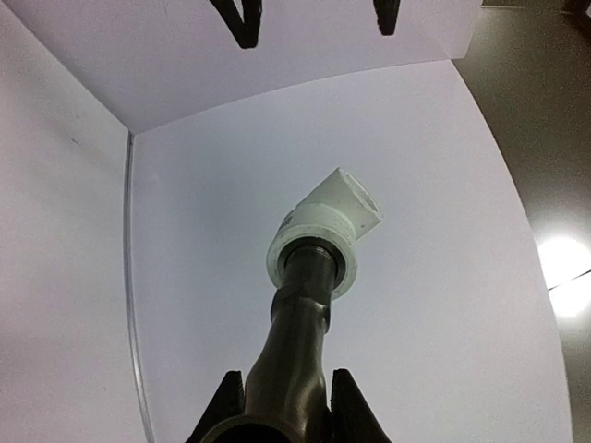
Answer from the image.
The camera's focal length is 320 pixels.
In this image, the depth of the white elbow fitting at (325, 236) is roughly 4.8 inches.
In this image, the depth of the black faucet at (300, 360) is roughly 2.9 inches.
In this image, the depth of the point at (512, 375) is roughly 19.3 inches.
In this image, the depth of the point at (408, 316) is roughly 22.6 inches.
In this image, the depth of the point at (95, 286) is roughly 20.9 inches.
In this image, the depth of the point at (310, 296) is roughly 3.8 inches.
